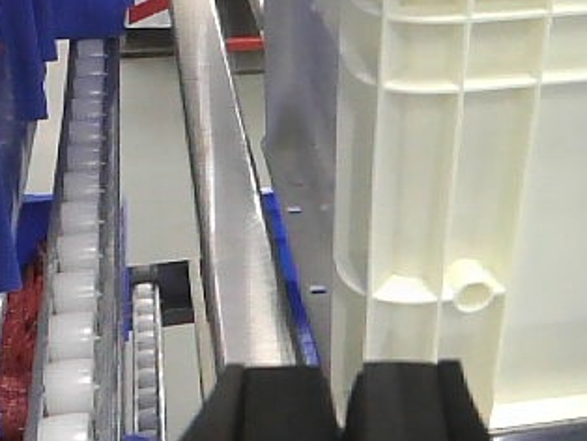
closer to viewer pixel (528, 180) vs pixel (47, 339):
pixel (528, 180)
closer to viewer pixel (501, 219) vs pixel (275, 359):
pixel (501, 219)
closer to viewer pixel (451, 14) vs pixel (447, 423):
pixel (447, 423)
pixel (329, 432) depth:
10.4 cm
